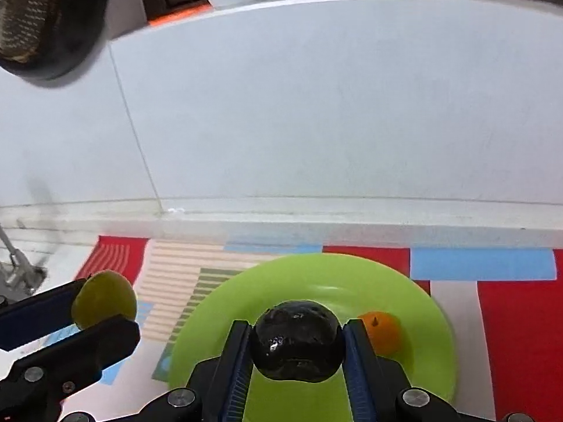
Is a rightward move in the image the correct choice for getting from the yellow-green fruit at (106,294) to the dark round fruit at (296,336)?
yes

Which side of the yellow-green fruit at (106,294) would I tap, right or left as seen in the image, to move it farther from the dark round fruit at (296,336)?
right

